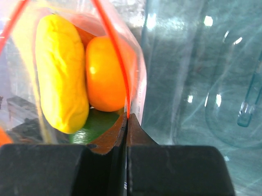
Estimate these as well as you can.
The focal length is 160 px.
For the food at 61,73 and point 121,187, whose distance to the camera is larger?
Answer: The farther one is the food at 61,73.
What's the range from the camera to point 214,76?
Answer: The camera is 224 mm from point 214,76.
At what distance from the camera does the zipper at 121,62 appear?
Answer: It's 164 mm away.
